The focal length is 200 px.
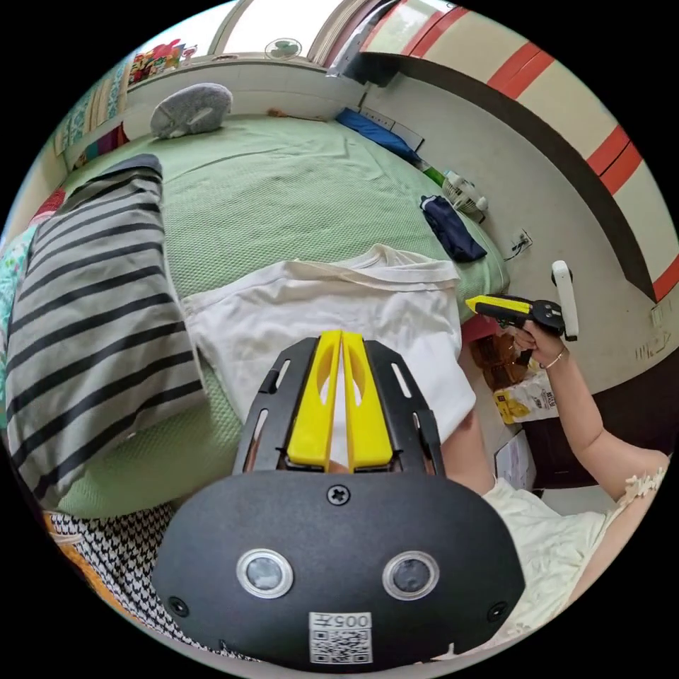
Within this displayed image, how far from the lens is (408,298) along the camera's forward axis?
418mm

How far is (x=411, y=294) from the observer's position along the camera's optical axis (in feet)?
1.393

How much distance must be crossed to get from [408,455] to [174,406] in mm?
262

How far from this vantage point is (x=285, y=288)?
1.087ft

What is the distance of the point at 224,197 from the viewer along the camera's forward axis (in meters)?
0.352

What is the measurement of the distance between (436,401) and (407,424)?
25.2cm

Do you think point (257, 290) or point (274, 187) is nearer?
point (257, 290)

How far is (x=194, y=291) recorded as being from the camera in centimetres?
27.9

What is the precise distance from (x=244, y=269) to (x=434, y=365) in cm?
39.0

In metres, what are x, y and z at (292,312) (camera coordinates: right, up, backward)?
(-0.083, 0.054, -0.325)

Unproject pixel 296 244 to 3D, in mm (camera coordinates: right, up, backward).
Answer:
(-94, 208, -378)

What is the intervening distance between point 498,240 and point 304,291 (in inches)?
50.92

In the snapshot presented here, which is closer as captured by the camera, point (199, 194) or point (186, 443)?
point (186, 443)

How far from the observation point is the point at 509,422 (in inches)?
44.25

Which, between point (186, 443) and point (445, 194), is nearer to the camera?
point (186, 443)

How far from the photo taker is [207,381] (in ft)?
0.845

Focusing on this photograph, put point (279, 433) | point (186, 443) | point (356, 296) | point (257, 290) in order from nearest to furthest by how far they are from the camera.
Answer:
point (279, 433), point (186, 443), point (257, 290), point (356, 296)

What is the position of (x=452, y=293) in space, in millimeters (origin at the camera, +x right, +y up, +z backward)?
(307, 142, -493)

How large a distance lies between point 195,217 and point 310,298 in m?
0.331

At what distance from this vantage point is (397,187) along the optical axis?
2.108ft

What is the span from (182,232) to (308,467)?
1.569 feet

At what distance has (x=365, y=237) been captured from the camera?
442mm

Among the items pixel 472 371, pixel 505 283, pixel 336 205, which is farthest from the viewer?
pixel 472 371
